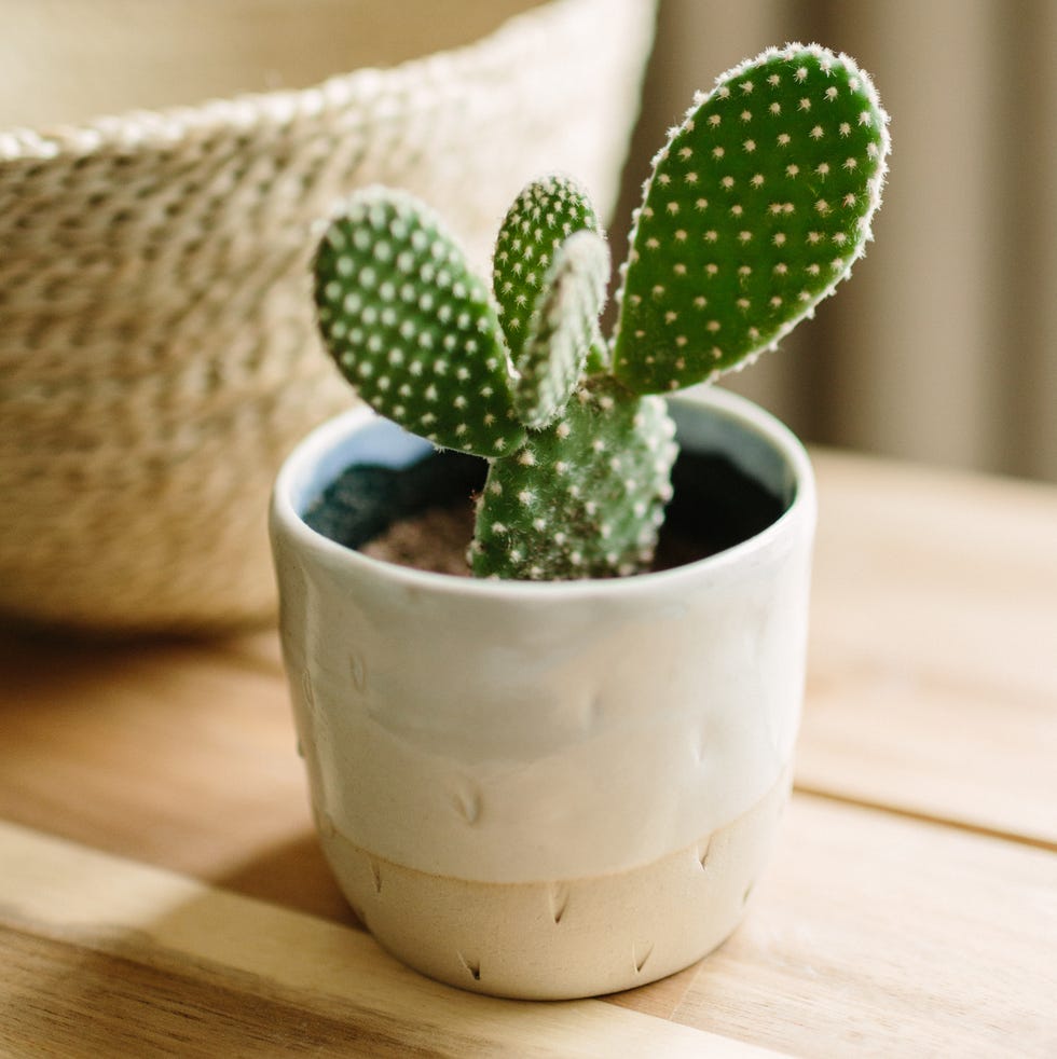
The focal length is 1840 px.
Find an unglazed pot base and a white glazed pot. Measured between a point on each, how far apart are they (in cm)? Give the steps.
Unglazed pot base: pixel (562, 915), depth ≈ 27.6 cm
White glazed pot: pixel (547, 730), depth ≈ 26.3 cm
Gap in the image plane ≈ 2.9 cm
Depth gap = 27.6 - 26.3 = 1.3 cm
Straight-line distance = sqrt(gap in the image plane^2 + depth gap^2) = sqrt(2.9^2 + 1.3^2) = 3.2 cm
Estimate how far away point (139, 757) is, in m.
0.356
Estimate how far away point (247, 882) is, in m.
0.320
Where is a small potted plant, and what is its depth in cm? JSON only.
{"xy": [563, 641], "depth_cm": 25.8}
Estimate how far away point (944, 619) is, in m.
0.392
